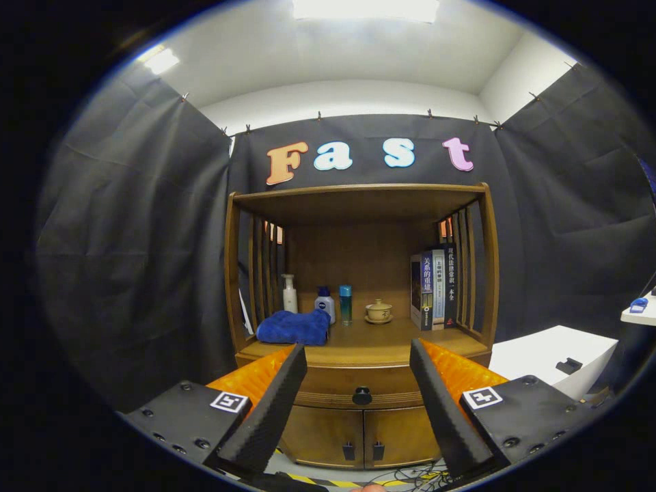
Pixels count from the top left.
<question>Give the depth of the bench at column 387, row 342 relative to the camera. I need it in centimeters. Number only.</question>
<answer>53.0</answer>
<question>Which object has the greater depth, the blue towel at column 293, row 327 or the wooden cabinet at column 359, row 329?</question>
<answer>wooden cabinet</answer>
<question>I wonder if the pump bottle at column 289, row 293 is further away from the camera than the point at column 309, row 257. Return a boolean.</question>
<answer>False</answer>
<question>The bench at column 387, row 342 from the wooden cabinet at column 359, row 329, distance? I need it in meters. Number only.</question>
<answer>0.160</answer>
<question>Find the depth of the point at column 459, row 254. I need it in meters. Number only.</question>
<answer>0.570</answer>
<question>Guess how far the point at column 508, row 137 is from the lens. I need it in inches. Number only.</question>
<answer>48.4</answer>
